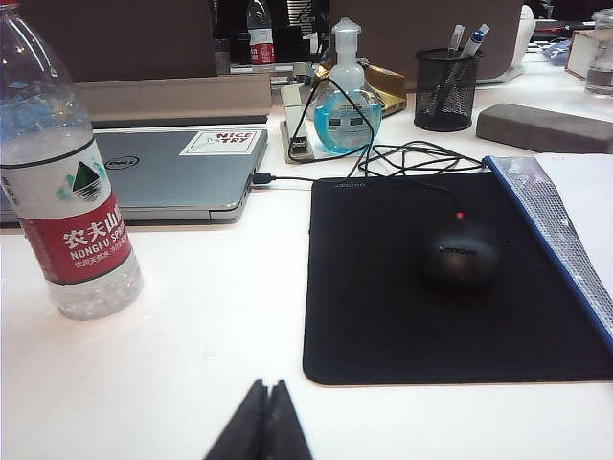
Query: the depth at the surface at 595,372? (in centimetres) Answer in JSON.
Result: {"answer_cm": 26.0}
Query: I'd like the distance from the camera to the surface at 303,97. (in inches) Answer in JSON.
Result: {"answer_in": 31.1}
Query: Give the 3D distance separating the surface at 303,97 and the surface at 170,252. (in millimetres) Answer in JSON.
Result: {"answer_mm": 483}
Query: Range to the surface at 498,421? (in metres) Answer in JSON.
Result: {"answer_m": 0.240}
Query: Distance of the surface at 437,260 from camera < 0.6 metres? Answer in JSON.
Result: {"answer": true}
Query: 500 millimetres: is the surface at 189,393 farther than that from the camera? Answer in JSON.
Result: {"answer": false}
